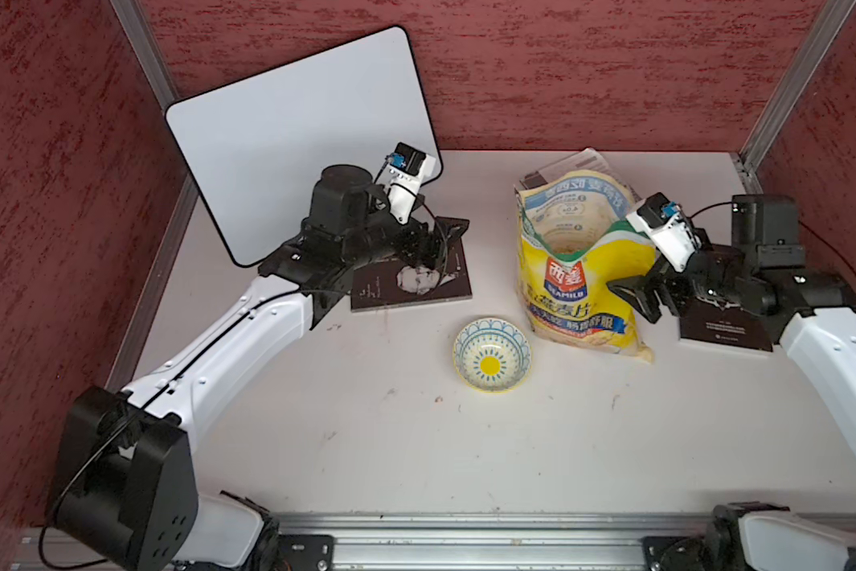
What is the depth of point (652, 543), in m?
0.76
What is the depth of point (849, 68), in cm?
98.6
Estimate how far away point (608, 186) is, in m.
0.84
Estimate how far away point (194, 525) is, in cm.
47.4
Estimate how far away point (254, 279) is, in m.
0.58
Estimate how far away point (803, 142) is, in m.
1.12
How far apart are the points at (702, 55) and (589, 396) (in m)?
0.65
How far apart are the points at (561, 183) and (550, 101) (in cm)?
36.9
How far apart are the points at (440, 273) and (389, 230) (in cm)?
33.9
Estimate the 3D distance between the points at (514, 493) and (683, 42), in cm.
81.7
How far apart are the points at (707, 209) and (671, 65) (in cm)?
51.3
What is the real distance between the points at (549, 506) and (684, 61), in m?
0.81
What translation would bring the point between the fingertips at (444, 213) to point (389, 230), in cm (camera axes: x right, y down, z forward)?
-6.7, 1.9, -10.4
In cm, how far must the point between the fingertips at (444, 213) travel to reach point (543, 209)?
16.0
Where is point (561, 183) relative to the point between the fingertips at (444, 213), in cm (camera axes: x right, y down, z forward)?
17.0, -4.3, 4.0
